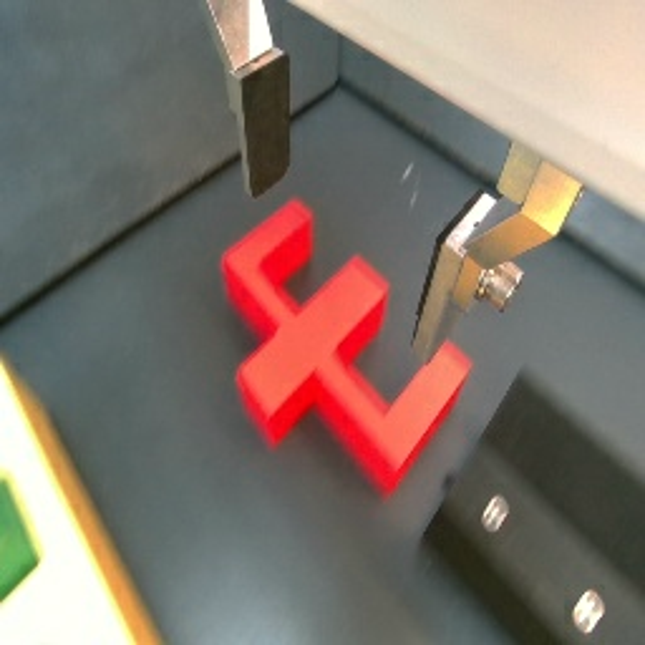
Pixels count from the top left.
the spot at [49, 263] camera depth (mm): 284
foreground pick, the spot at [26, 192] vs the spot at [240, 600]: spot at [240, 600]
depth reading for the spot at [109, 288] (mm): 294
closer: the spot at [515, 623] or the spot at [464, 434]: spot at [515, 623]
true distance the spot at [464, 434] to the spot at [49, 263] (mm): 301
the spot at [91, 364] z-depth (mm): 263
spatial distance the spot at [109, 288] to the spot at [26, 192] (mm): 72
